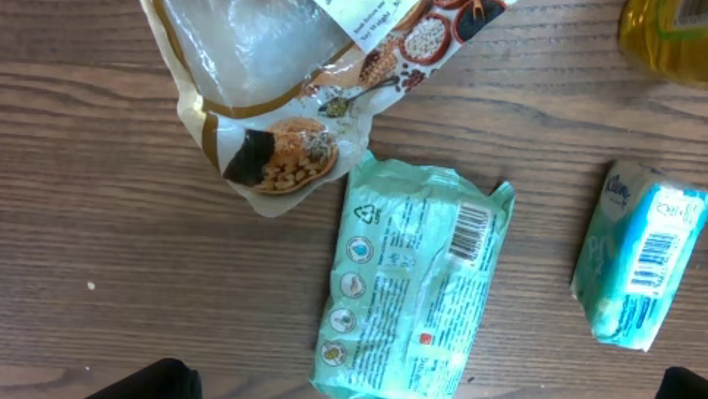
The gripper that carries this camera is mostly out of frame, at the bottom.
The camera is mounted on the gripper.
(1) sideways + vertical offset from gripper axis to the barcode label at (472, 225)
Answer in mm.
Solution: Move the gripper 23 mm to the right and 26 mm down.
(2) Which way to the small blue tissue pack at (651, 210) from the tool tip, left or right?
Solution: The small blue tissue pack at (651, 210)? right.
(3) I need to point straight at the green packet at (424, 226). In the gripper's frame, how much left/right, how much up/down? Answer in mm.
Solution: The sideways and vertical offset from the gripper's axis to the green packet at (424, 226) is 1 mm to the right and 27 mm down.
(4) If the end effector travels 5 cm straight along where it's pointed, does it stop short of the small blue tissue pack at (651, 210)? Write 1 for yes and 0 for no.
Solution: 1
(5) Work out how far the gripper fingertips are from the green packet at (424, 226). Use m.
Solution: roughly 0.126 m
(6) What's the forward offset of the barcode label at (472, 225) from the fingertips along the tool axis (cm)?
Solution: 12.4 cm from the fingertips.
